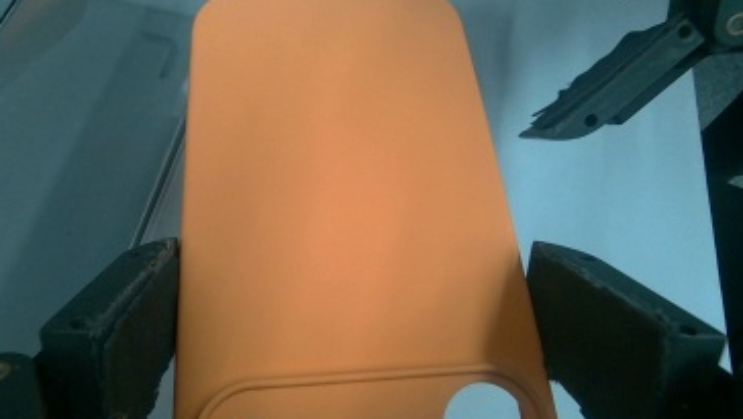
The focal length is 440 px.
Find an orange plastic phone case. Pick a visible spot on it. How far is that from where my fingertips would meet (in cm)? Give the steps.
Where the fingertips would meet: pixel (352, 266), depth ≈ 11.4 cm
Orange plastic phone case: pixel (354, 305), depth ≈ 8.3 cm
Forward = object depth - fingertip depth = 8.3 - 11.4 = -3.1 cm
Right of the fingertips ≈ -0.2 cm
Down from the fingertips ≈ 0.5 cm
Total distance = √(forward² + right² + down²) = √((-3.1)² + (-0.2)² + 0.5²) = 3.1 cm
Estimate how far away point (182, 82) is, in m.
0.199
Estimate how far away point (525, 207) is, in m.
0.188
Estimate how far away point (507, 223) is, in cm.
9.0
